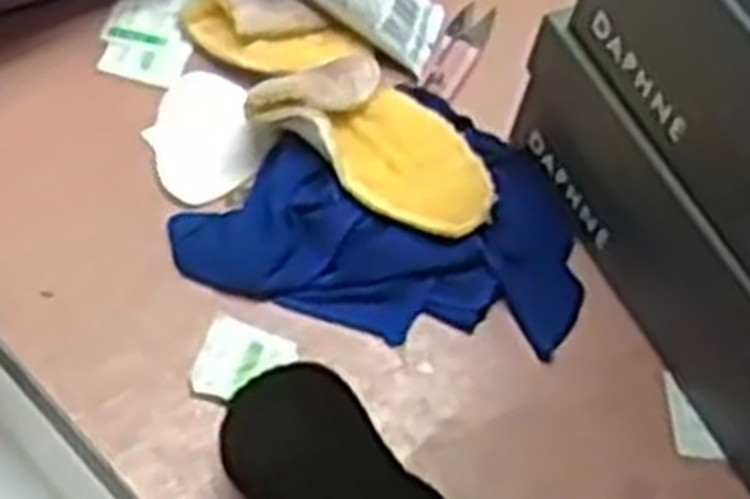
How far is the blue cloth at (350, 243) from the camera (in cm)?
68.2
